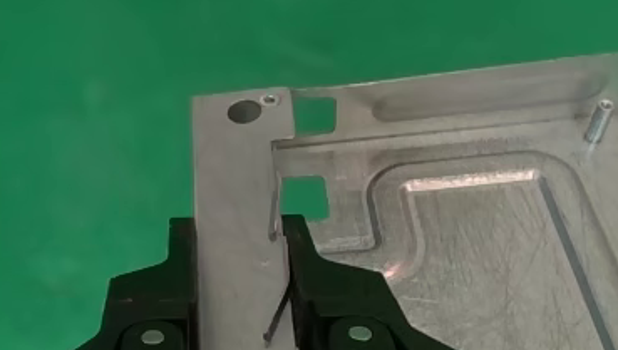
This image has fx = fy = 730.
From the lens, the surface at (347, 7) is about 316 millimetres away.
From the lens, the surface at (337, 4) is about 317 millimetres away.
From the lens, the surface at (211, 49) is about 318 millimetres away.
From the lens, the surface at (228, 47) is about 317 millimetres away.
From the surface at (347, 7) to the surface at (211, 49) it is 59 millimetres.
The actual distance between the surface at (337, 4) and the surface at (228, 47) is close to 49 millimetres.
